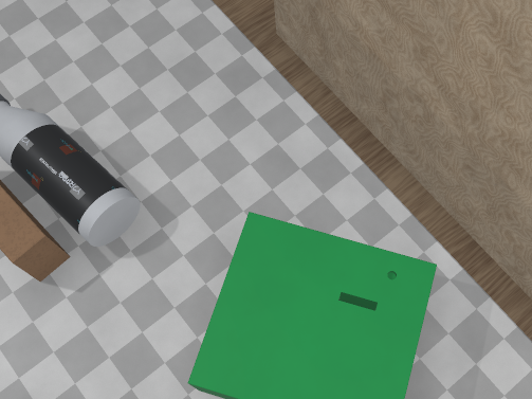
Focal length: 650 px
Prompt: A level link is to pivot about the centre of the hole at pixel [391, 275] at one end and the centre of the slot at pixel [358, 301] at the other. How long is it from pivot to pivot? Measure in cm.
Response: 4.1 cm.

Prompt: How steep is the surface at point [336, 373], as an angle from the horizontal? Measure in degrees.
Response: 0 degrees.

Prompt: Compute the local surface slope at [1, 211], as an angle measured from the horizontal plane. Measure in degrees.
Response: 0 degrees.

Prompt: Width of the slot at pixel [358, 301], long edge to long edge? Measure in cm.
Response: 0.8 cm.

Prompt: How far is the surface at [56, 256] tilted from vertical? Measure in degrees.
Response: 0 degrees.

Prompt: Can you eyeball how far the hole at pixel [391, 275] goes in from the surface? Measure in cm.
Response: 0.5 cm.

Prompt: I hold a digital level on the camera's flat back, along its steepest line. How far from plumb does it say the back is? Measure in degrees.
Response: 67 degrees.

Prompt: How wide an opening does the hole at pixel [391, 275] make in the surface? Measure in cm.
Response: 0.9 cm.

